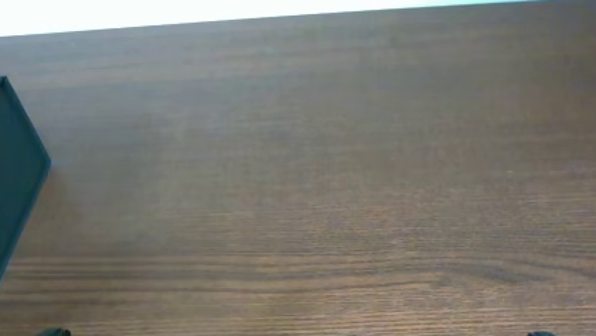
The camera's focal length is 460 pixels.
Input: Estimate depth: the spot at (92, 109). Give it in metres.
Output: Roughly 0.449 meters.
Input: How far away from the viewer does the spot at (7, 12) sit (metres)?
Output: Roughly 0.586 meters.
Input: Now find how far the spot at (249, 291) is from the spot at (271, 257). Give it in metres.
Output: Roughly 0.029 meters.
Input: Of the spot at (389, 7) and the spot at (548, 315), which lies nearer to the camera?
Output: The spot at (548, 315).
